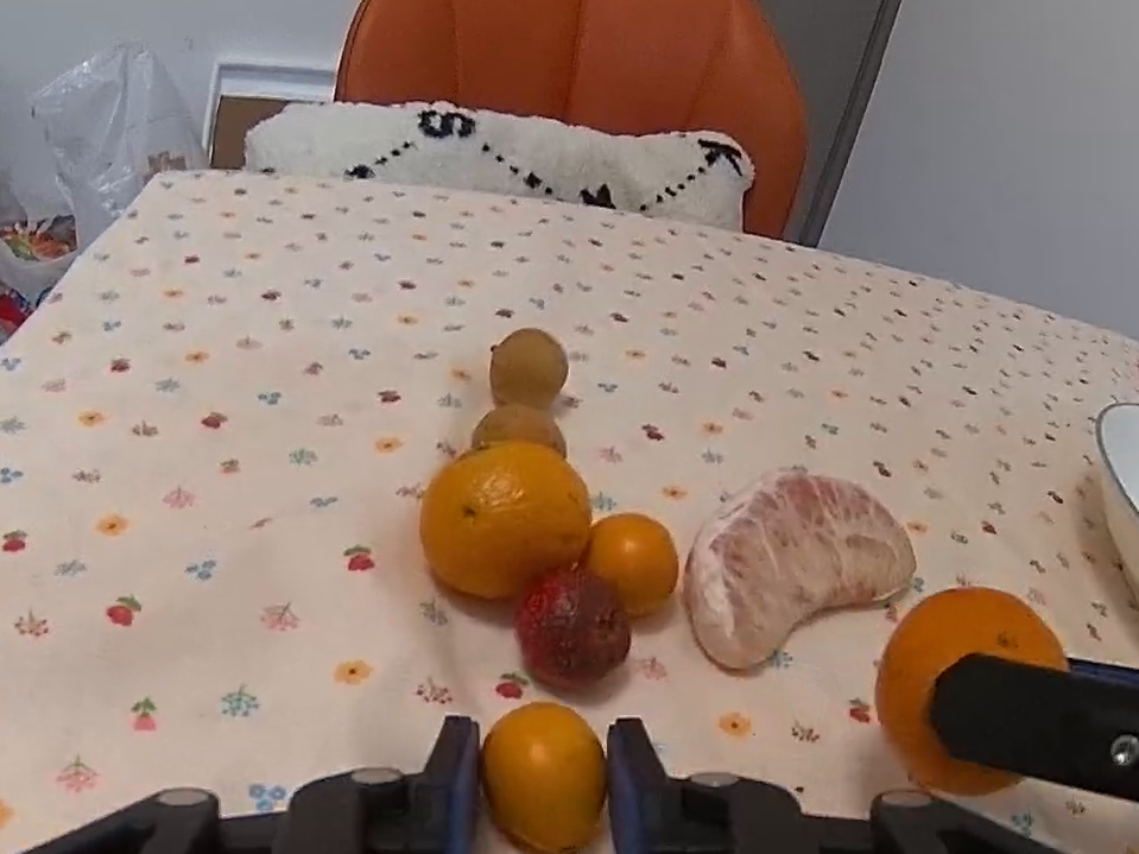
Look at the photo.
If the photo were rotated 180 degrees, would the small dark red fruit at pixel (x=575, y=634) be to the right or left of the peeled pomelo segment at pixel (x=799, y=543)? Right.
If the peeled pomelo segment and the small dark red fruit at pixel (x=575, y=634) are sorted by x with reverse=True, which ends up last, the small dark red fruit at pixel (x=575, y=634) or the peeled pomelo segment? The small dark red fruit.
